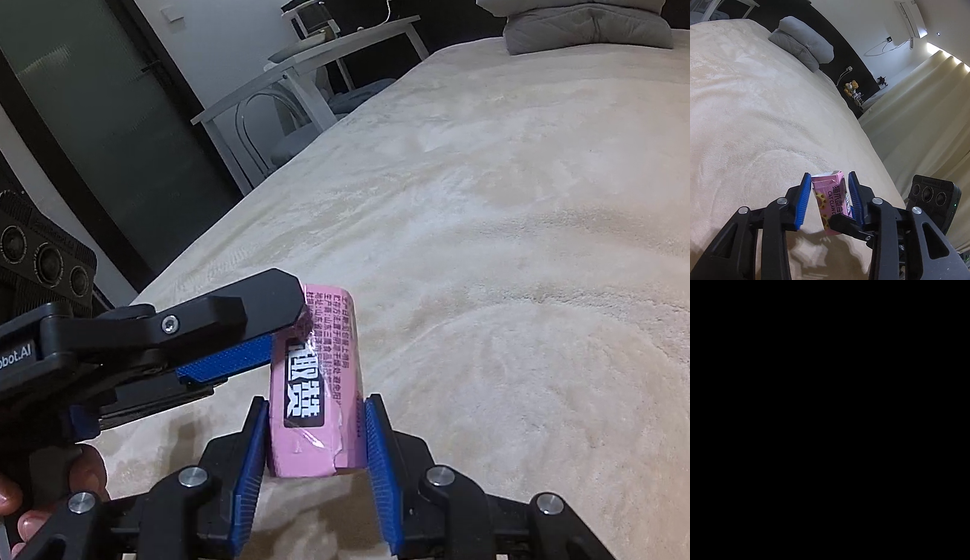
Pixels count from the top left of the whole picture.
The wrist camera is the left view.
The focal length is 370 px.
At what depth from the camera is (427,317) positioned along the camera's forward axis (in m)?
0.258

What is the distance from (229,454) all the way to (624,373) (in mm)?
198

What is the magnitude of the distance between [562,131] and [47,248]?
1.687ft

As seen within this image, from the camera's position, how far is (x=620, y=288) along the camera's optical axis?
0.196m

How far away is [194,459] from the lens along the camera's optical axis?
23.2 cm

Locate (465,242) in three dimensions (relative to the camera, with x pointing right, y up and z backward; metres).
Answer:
(0.101, 0.032, -0.299)

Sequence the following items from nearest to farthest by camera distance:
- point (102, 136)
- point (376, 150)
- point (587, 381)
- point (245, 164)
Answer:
point (587, 381) < point (376, 150) < point (102, 136) < point (245, 164)

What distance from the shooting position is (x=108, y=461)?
0.261 metres

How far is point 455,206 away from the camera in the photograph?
0.341 meters

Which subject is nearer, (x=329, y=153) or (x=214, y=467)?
(x=214, y=467)

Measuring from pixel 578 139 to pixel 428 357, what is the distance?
33.4 centimetres

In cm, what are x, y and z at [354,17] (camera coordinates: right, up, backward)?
(7.7, 135.0, -155.0)

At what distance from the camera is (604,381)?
161 millimetres

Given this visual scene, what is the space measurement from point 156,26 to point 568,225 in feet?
5.612

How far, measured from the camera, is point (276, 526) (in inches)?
6.77

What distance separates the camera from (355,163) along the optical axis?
1.921 ft

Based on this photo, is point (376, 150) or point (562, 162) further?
point (376, 150)
